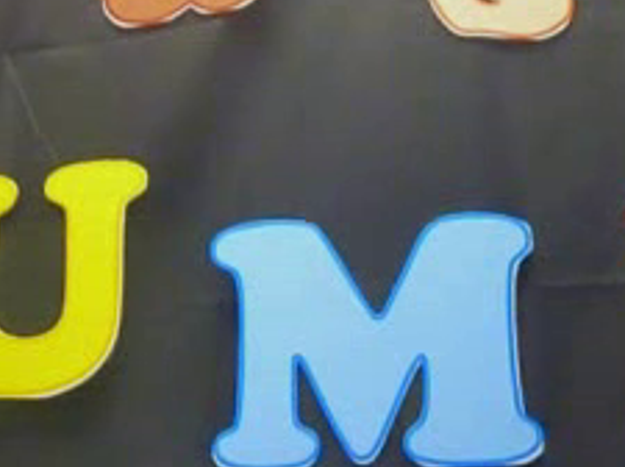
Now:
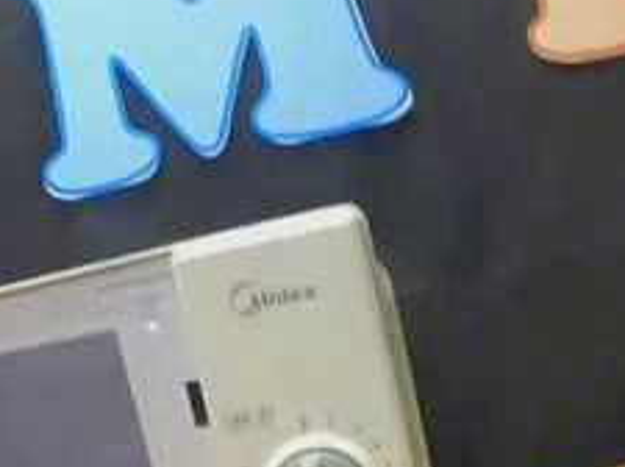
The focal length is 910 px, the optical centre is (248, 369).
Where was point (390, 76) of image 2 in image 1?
[530, 426]
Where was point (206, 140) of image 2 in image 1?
[361, 449]
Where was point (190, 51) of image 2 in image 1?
[365, 364]
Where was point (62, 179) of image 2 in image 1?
[228, 453]
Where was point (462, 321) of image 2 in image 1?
out of view
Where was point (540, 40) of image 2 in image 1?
out of view
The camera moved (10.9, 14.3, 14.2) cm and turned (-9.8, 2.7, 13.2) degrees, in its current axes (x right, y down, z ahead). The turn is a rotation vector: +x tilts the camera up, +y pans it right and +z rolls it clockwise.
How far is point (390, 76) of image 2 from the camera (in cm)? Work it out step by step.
Same point in image 1: (530, 426)
Lens distortion: too large to triangulate
Depth by eye ≈ 78.2 cm
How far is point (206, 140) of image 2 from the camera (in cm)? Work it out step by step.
Same point in image 1: (361, 449)
Lens distortion: too large to triangulate
Depth by eye ≈ 80.6 cm
